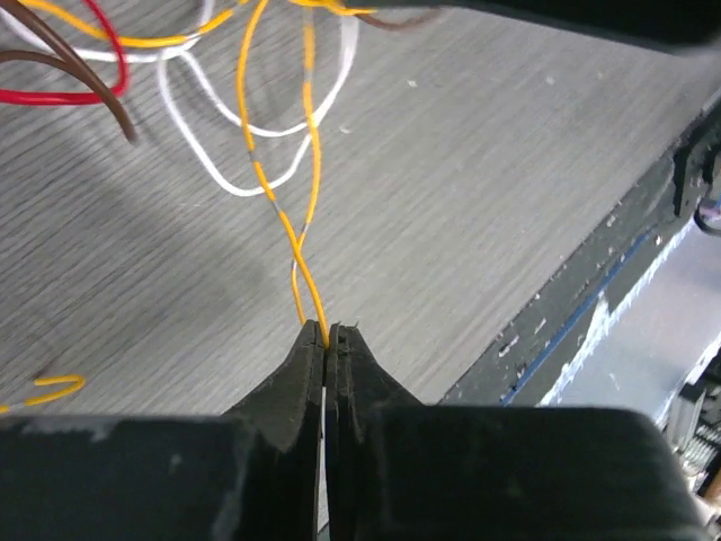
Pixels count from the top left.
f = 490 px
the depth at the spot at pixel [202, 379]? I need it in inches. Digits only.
6.6

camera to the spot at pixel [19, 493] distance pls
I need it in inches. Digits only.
1.2

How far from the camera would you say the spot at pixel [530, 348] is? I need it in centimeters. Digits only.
33.6

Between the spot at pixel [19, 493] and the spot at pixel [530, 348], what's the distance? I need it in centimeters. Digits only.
33.8

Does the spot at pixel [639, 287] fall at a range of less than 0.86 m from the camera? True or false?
True.

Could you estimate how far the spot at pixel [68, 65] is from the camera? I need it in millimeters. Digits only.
109

